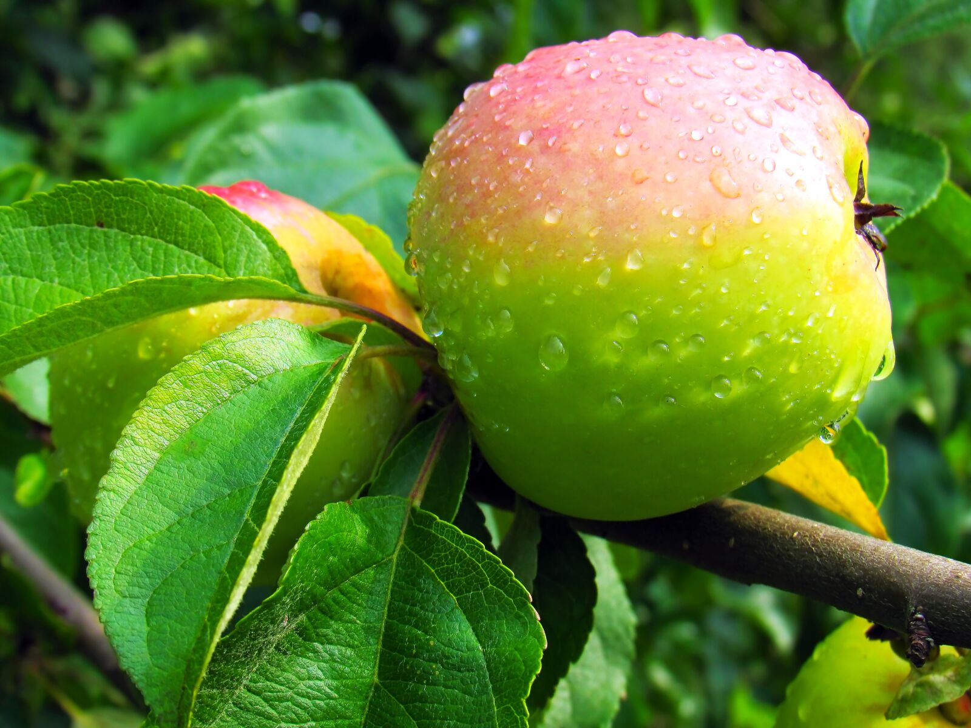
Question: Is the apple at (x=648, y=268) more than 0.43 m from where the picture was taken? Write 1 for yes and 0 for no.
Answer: 0

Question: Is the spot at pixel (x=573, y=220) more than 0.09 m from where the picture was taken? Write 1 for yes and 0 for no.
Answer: 1

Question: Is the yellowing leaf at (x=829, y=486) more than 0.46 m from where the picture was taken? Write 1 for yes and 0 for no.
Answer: 0

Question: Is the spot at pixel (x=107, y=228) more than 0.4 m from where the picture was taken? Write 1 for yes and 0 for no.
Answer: 0

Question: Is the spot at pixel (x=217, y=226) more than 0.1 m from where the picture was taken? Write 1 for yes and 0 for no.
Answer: 1

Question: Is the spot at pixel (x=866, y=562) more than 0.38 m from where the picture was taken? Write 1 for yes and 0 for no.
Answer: 0

